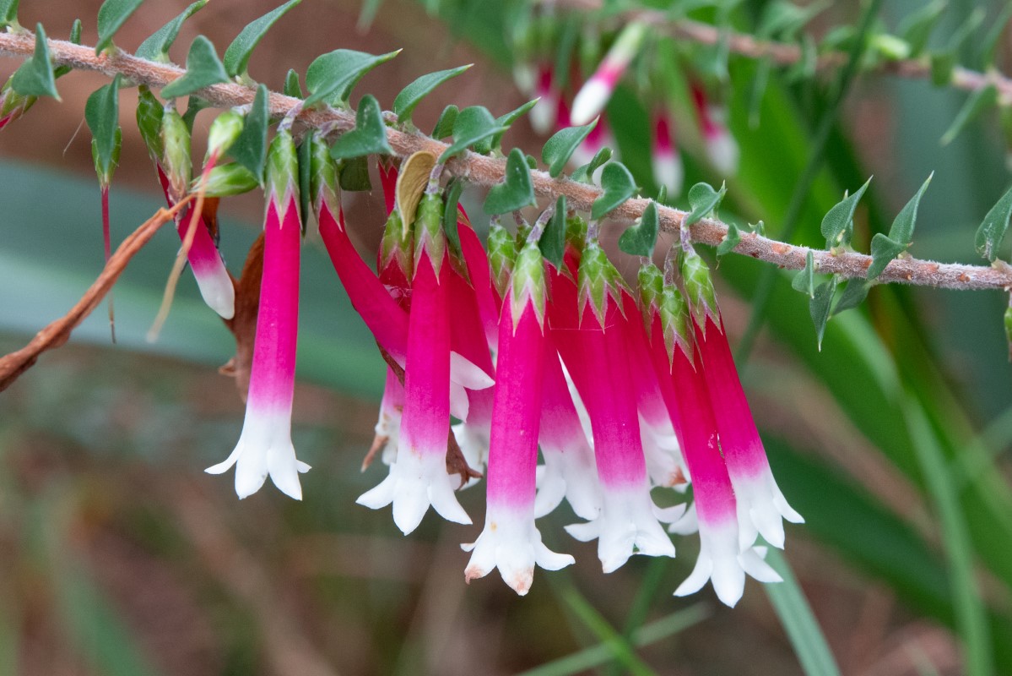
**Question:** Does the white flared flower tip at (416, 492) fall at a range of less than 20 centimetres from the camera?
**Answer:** Yes

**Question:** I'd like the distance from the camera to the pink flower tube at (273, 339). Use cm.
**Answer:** 9.1 centimetres

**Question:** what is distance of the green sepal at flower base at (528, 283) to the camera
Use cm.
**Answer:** 8.8 centimetres

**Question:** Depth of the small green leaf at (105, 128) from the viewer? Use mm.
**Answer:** 86 millimetres

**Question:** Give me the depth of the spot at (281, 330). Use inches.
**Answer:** 3.6 inches

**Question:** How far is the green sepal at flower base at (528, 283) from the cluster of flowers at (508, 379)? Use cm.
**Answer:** 0.8 centimetres

